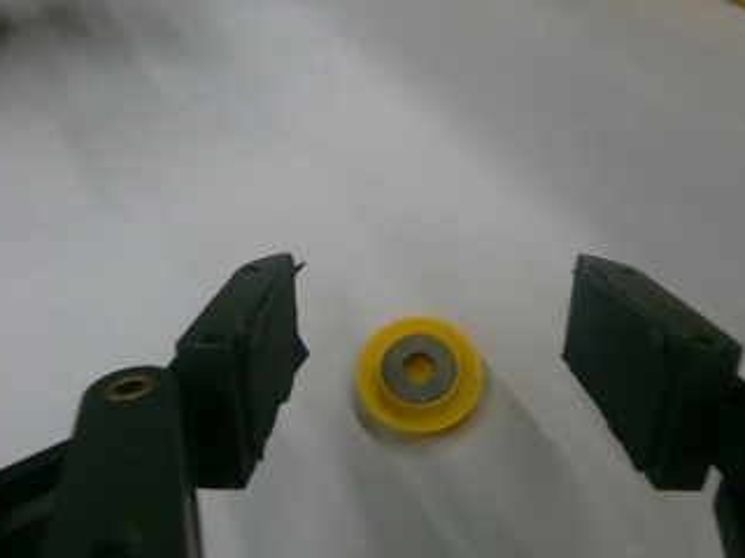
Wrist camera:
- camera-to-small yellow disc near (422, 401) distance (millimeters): 118
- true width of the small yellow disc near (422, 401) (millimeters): 29
